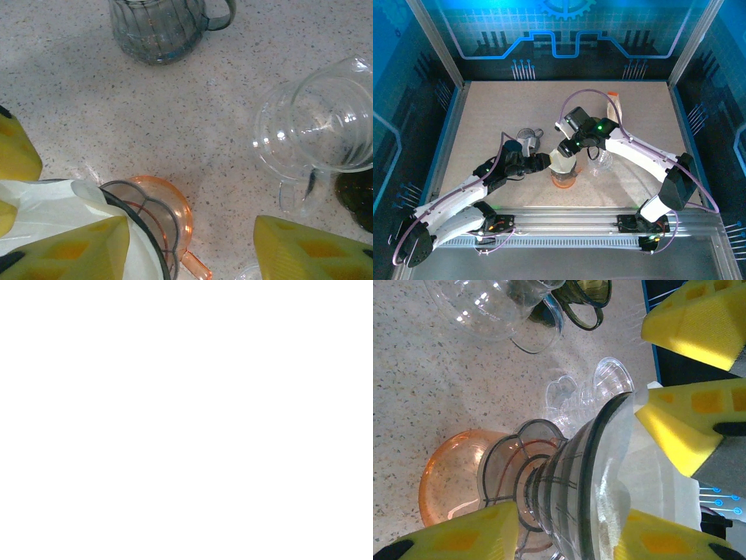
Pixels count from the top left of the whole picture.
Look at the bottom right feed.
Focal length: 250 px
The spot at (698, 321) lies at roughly 135 mm from the camera.
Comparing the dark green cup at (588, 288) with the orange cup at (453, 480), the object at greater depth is the dark green cup.
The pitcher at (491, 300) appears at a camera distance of 211 mm.
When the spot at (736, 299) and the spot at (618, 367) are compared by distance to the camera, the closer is the spot at (736, 299).
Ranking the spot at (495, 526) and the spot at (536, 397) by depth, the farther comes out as the spot at (536, 397).
